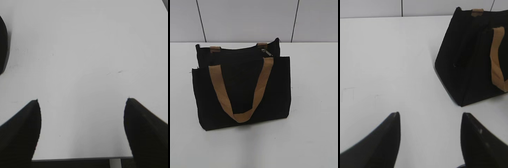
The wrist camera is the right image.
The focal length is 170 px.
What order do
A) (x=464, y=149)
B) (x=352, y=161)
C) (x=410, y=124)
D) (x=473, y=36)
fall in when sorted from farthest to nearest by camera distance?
(x=410, y=124) > (x=473, y=36) > (x=464, y=149) > (x=352, y=161)

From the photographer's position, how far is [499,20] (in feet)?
0.956

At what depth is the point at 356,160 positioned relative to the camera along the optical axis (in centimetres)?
6.8

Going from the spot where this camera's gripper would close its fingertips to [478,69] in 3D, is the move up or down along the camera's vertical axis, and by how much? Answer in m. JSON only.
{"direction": "up", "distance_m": 0.057}

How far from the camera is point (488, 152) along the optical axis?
73 mm

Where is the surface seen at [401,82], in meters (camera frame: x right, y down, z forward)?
(-0.061, -0.005, 0.476)

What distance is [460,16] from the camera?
1.086 feet

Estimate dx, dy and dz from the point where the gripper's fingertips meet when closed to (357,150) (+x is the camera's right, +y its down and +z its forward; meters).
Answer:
(-0.033, -0.001, -0.045)

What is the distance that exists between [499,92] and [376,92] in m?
0.312

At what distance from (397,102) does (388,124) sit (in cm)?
33.8

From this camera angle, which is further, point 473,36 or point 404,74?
point 404,74

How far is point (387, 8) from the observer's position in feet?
2.155

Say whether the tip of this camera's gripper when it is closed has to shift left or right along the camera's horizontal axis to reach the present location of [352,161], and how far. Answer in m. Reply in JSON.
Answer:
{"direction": "left", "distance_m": 0.032}

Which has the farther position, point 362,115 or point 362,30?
point 362,30

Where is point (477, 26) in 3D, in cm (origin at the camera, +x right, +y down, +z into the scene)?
(9.1, -9.8, 29.2)

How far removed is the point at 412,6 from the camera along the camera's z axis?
672 mm

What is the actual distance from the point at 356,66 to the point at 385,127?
45.8 centimetres

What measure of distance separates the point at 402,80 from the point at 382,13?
342mm

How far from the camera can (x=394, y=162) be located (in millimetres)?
108

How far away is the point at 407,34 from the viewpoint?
2.083 ft

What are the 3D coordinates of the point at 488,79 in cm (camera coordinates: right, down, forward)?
(13.8, -1.0, 36.6)

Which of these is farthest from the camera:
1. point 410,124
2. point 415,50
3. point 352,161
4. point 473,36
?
point 415,50

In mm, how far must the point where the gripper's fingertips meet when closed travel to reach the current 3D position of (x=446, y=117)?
293

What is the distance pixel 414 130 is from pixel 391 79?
16.6 centimetres

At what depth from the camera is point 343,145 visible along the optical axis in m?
0.358

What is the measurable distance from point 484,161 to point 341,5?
2.346 feet

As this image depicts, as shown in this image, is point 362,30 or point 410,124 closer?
point 410,124
